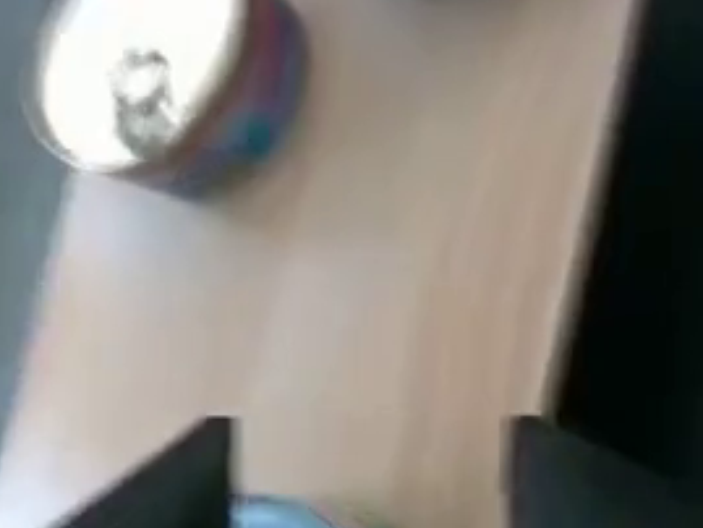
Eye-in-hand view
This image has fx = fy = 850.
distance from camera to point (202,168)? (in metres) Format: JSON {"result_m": 0.257}
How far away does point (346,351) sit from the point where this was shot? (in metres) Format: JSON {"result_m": 0.248}
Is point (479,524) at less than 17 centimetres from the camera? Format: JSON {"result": false}
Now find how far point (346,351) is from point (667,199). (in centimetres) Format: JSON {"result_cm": 18.0}
